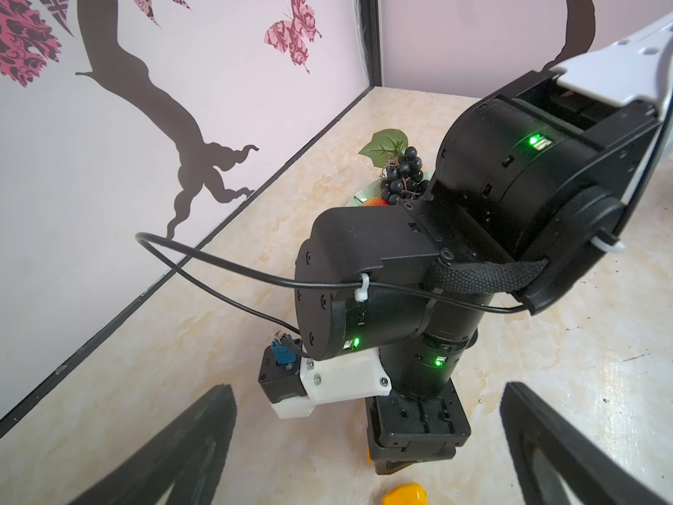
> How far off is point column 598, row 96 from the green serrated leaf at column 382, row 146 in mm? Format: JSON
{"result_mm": 327}
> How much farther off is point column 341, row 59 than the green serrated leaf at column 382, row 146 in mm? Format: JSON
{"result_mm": 331}
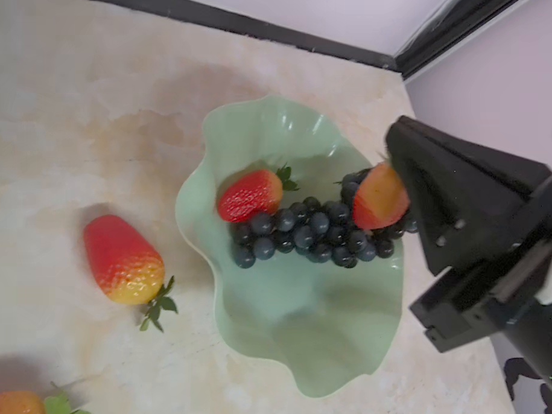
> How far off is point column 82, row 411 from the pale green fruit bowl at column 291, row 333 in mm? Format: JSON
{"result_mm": 162}
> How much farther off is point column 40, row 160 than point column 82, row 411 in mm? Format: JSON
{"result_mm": 48}
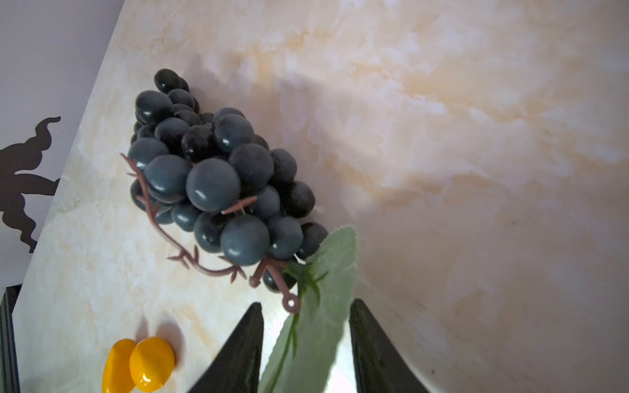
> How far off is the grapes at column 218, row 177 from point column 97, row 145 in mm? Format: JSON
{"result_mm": 322}
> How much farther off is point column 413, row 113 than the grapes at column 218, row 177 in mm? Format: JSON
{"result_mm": 28}
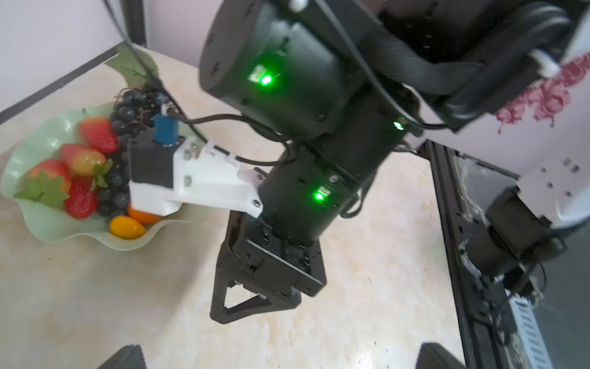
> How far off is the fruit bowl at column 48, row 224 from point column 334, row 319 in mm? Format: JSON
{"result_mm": 332}
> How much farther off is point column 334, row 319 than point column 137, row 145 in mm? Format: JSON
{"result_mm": 176}
